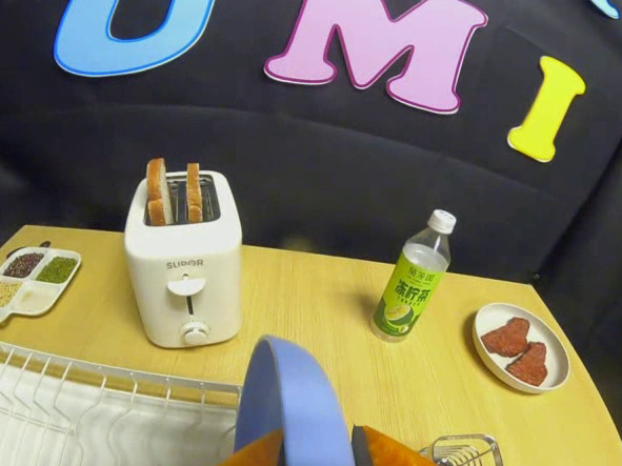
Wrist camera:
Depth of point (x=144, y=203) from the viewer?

Approximately 34.9 cm.

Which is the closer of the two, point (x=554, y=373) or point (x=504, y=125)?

Point (x=554, y=373).

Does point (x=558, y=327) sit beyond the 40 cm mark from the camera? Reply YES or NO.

YES.

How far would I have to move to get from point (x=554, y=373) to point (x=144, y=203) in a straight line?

Approximately 64.5 cm.

